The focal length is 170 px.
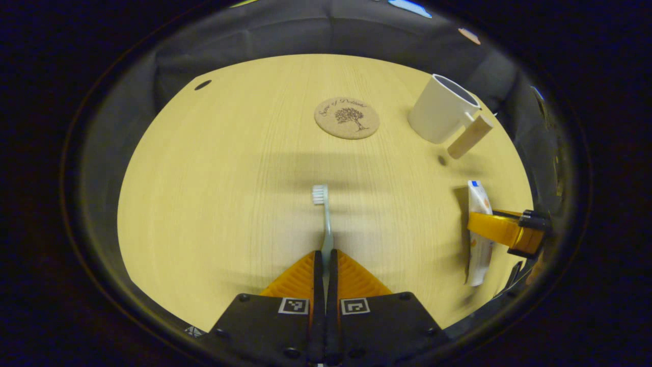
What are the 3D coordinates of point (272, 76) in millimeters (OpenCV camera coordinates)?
(-120, -280, 259)

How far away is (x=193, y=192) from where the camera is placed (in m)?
0.165

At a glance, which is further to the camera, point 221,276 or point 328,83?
point 328,83

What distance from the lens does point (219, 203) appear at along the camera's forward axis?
0.164 meters

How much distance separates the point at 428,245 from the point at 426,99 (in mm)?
222

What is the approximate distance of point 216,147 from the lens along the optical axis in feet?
0.621

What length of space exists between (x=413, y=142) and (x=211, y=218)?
0.975 feet

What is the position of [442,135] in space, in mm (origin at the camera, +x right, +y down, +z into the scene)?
(176, -94, 190)

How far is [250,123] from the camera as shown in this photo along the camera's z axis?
20.4 centimetres

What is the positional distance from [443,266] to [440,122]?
224mm

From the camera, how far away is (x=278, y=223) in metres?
0.161

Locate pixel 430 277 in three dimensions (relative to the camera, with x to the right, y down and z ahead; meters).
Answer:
(0.130, 0.125, 0.145)

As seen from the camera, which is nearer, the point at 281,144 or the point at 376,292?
the point at 376,292

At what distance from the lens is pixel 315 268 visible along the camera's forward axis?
0.365 feet

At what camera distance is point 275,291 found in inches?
3.06

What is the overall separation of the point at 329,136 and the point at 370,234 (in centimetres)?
14.3

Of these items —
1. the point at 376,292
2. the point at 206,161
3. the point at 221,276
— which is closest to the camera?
the point at 376,292

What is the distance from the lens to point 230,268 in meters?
0.139

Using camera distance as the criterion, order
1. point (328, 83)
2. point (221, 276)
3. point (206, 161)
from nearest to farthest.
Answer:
point (221, 276) < point (206, 161) < point (328, 83)

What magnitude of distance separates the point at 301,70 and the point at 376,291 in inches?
16.97

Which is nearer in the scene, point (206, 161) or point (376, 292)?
point (376, 292)

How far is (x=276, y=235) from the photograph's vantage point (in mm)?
156

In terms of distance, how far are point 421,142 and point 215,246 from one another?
12.67 inches
